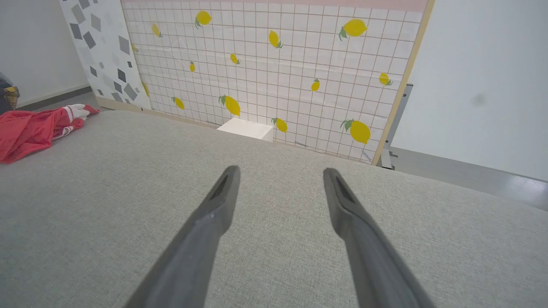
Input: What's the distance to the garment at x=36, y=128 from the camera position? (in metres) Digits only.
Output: 0.386
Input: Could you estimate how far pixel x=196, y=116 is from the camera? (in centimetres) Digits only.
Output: 116.8
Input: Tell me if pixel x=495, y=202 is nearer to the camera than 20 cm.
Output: no
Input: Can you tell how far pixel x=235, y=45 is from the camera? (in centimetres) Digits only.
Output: 87.0
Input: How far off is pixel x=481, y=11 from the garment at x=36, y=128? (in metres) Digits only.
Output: 1.259
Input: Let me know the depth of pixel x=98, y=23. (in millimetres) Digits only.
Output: 1082
